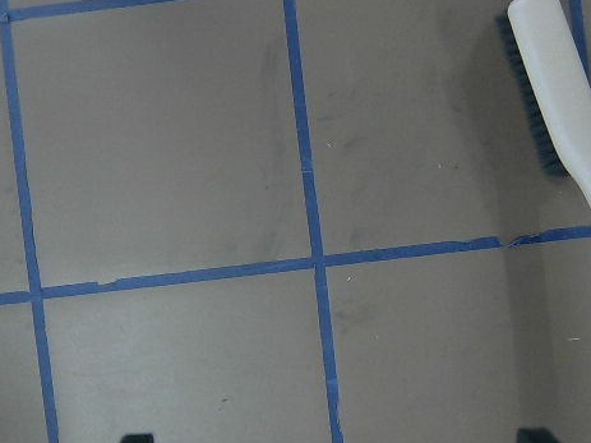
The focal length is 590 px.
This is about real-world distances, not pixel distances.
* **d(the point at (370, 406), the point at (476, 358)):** 3.9 in
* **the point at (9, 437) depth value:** 20.0 in
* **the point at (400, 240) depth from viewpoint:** 19.8 in
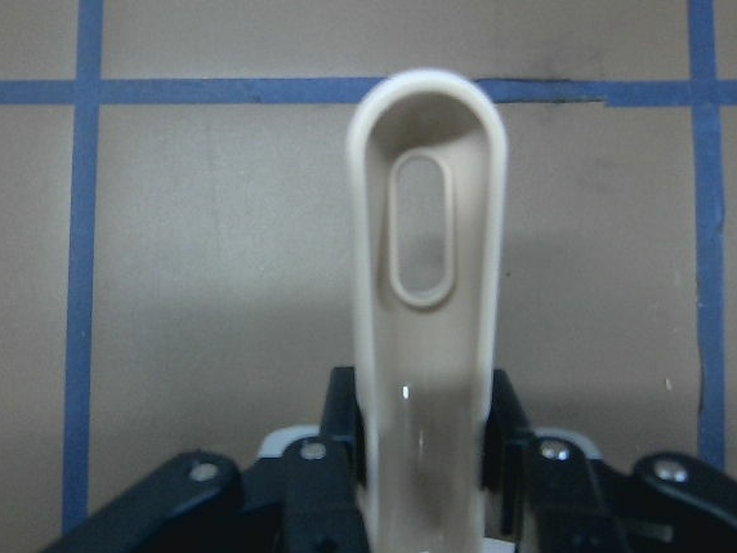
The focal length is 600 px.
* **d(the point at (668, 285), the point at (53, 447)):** 9.5 in
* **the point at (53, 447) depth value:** 9.3 in
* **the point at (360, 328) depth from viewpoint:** 5.4 in
